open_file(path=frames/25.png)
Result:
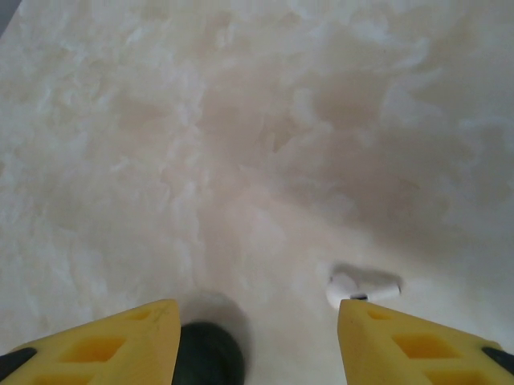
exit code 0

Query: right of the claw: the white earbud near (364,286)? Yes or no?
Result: Yes
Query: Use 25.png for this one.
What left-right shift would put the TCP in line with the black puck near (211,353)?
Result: Left by 2 cm
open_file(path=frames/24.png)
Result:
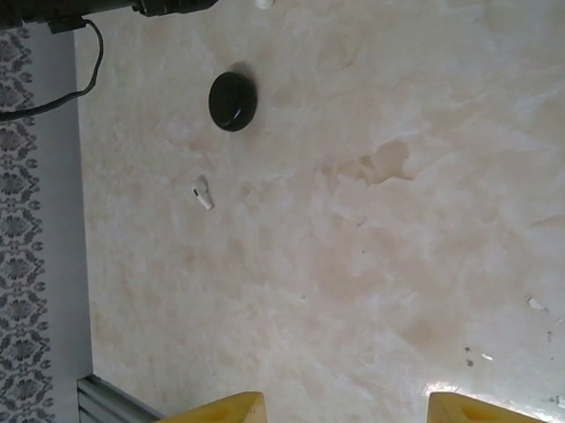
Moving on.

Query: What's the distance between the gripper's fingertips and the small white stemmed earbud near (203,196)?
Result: 37 cm
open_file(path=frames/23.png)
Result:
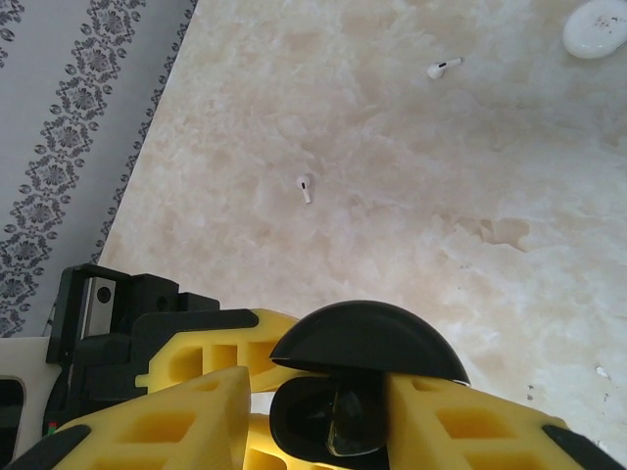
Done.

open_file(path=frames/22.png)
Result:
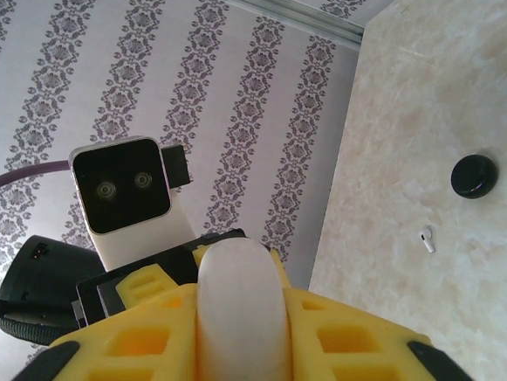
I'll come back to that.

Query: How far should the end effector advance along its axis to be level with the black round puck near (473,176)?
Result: 26 cm
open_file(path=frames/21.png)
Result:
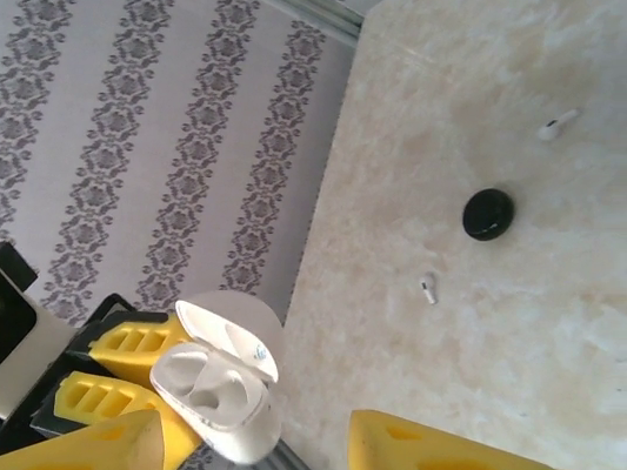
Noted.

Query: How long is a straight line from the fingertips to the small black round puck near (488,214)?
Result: 40 cm
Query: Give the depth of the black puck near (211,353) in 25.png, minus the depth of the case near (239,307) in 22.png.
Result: 8 cm
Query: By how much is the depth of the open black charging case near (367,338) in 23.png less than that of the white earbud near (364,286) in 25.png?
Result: 7 cm
